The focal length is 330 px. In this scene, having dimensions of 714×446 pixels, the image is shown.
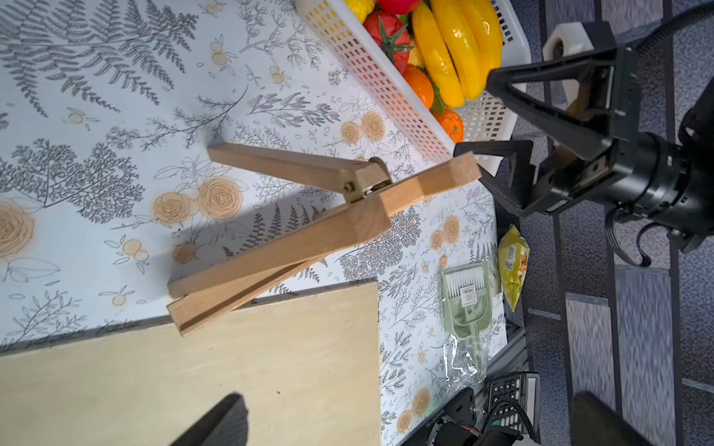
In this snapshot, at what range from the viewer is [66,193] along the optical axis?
0.293m

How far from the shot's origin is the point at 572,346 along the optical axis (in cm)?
62.7

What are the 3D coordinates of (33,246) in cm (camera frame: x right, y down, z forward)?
(-23.6, 1.6, 28.4)

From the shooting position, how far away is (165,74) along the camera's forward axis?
12.88 inches

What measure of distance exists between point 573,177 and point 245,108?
318 mm

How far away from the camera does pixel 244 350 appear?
0.363 meters

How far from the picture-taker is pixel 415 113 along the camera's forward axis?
0.402 m

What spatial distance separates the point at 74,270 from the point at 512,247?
592 mm

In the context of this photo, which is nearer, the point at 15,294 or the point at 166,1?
the point at 15,294

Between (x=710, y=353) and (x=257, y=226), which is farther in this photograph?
(x=710, y=353)

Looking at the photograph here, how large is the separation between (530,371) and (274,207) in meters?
0.688

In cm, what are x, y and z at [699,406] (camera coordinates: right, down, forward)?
(56.6, 28.7, 47.4)

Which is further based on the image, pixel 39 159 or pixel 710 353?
pixel 710 353

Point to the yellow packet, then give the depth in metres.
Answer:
(511,258), 0.594 metres

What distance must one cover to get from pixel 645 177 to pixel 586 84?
0.077 meters

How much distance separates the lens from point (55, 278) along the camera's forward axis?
0.955ft

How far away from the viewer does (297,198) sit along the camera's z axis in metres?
0.401

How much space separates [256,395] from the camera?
1.215 feet

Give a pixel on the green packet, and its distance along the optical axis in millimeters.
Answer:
(464, 298), 565 millimeters
